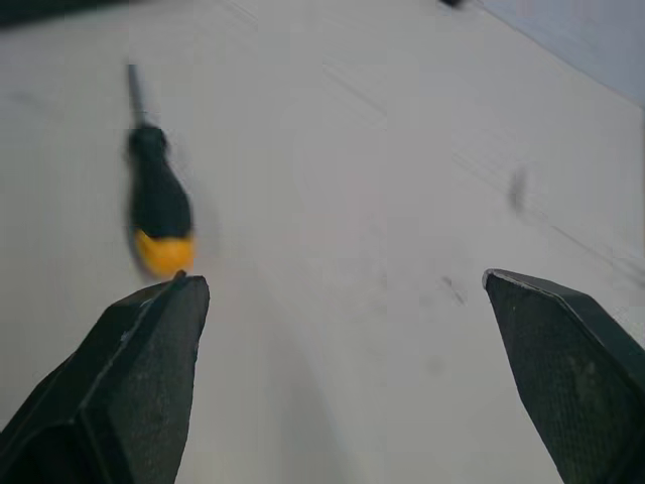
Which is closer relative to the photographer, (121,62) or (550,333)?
(550,333)

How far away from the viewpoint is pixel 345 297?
0.656 feet

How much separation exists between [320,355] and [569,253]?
21.3cm

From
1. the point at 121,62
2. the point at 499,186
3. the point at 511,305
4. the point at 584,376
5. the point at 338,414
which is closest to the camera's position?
the point at 584,376

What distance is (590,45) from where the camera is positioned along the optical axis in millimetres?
529

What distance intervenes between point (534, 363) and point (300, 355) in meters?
0.111

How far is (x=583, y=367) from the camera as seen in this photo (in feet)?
0.210

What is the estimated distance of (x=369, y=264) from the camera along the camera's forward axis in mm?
217

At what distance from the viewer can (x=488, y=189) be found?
0.296m

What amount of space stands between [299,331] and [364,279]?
0.049 metres

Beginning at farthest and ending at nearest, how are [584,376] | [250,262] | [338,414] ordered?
[250,262] > [338,414] > [584,376]

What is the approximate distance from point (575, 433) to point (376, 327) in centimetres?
13.0

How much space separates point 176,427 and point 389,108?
0.291 metres

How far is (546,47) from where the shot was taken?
20.83 inches

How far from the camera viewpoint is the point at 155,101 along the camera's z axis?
9.15 inches

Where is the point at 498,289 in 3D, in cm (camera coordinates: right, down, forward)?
(4.2, 1.1, 9.4)

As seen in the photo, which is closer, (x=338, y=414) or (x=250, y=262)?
(x=338, y=414)

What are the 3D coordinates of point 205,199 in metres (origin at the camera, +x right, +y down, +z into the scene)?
(-0.061, -0.022, 0.206)

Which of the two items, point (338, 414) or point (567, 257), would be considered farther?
point (567, 257)

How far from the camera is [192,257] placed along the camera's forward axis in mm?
186

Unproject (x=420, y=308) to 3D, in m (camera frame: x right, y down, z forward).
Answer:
(0.051, 0.035, 0.209)

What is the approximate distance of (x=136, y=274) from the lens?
17.3cm
